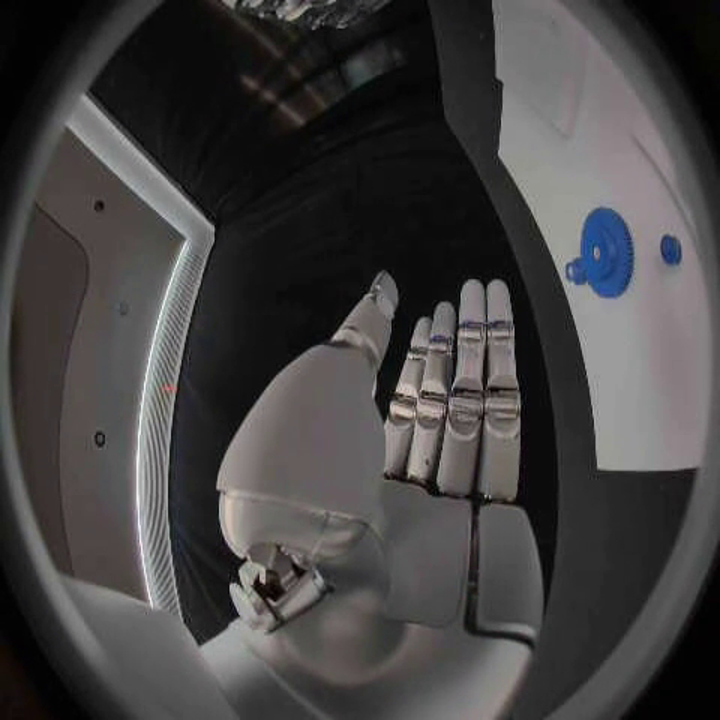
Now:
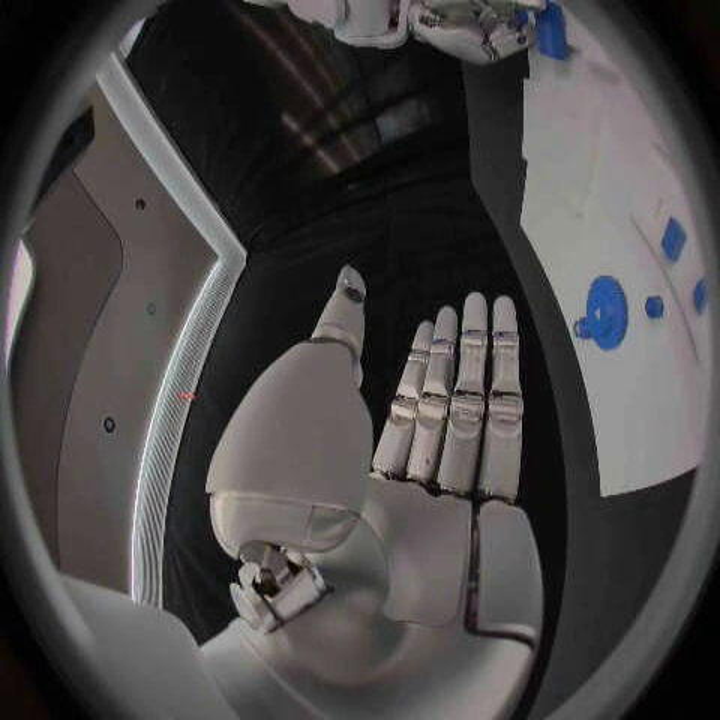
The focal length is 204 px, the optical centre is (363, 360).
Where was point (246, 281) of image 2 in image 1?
[217, 256]
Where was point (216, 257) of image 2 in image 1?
[183, 239]
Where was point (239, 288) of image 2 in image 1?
[210, 266]
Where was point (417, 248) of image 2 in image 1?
[391, 194]
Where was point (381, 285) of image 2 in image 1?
[355, 237]
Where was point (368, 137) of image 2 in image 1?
[333, 83]
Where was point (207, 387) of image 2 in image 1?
[190, 375]
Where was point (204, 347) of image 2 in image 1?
[183, 334]
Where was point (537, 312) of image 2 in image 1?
[522, 253]
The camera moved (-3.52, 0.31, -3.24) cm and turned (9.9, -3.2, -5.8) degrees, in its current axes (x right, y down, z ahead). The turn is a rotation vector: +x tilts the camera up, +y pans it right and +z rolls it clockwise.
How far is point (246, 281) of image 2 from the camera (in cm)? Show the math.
Same point in image 1: (217, 256)
Lens distortion: too large to triangulate
Depth by eye ≈ 130.7 cm
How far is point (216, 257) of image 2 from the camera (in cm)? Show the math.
Same point in image 1: (183, 239)
Lens distortion: too large to triangulate
Depth by eye ≈ 123.5 cm
